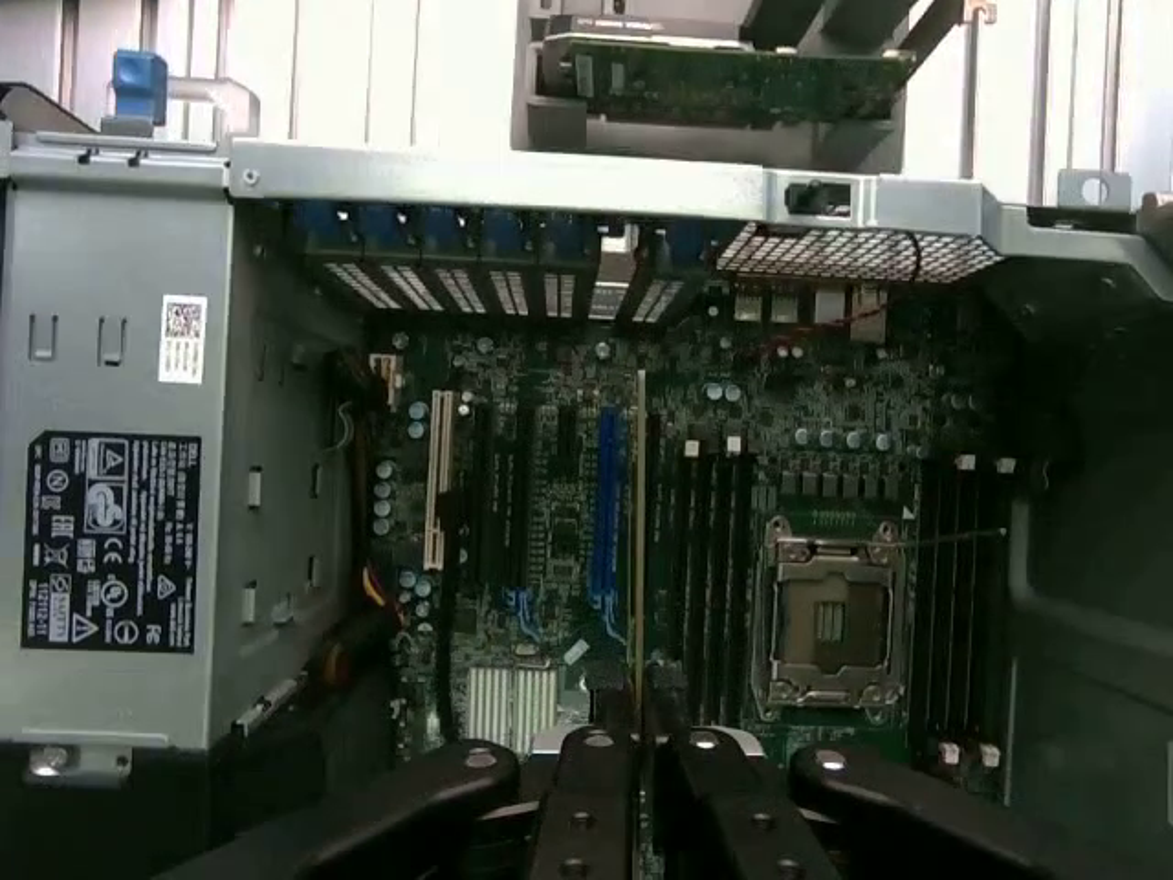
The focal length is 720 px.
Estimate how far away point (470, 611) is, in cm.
35.9
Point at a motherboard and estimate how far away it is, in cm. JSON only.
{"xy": [690, 495], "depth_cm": 36.1}
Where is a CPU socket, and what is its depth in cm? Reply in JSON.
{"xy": [829, 605], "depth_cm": 36.1}
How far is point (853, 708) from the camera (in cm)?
36.3
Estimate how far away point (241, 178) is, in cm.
20.9
